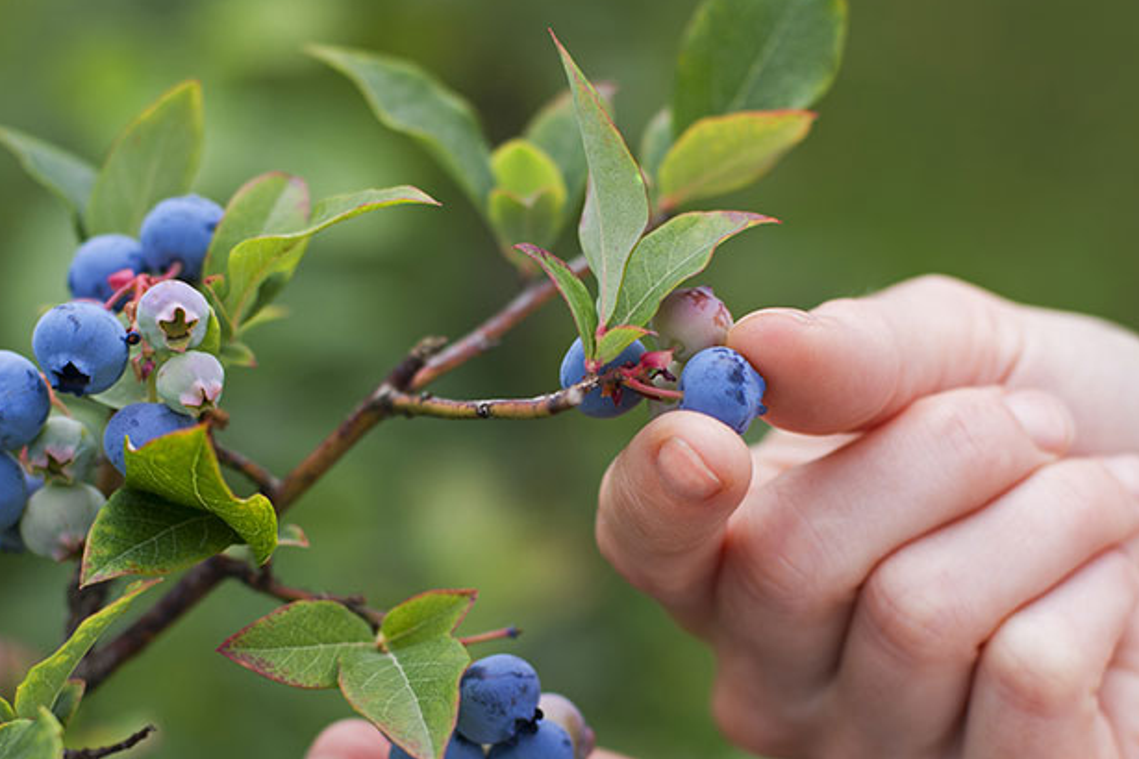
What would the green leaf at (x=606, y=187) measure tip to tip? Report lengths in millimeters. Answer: 39 millimeters
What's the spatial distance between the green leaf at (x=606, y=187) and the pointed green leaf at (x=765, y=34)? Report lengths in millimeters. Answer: 87 millimeters
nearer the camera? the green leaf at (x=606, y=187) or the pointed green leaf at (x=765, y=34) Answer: The green leaf
